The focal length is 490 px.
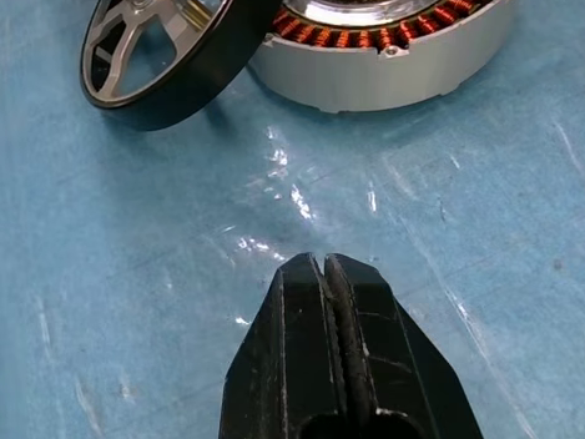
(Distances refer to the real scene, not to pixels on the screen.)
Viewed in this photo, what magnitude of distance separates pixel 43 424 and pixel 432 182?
0.407 feet

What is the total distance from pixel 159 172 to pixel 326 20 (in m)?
0.07

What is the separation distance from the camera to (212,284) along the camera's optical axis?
0.445 feet

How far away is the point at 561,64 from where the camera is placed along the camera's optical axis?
15.3cm

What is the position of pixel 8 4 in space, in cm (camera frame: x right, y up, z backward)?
(-12.2, 9.2, -20.3)

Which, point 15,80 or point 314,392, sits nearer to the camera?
point 314,392

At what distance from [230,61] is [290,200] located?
4.2 cm

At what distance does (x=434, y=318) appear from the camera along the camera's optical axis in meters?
0.12

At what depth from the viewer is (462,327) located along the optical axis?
12.3 cm

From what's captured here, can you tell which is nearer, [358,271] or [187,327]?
[358,271]

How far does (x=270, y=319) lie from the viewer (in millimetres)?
75

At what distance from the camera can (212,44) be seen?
0.12m

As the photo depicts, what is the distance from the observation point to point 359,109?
148 mm

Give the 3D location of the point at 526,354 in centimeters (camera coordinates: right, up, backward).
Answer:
(5.5, -3.2, -11.8)

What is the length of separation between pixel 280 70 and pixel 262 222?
46mm

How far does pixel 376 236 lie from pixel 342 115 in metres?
0.04

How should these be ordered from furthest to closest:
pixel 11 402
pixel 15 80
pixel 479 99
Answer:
1. pixel 15 80
2. pixel 479 99
3. pixel 11 402

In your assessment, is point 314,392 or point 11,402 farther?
point 11,402

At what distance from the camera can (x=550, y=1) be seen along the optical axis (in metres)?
0.16

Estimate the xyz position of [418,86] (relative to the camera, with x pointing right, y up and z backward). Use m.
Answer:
(0.035, 0.037, -0.141)

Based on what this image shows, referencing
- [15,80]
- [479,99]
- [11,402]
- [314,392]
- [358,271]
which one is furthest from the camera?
[15,80]

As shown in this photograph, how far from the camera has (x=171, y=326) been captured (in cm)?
13.2

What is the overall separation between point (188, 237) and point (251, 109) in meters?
0.05
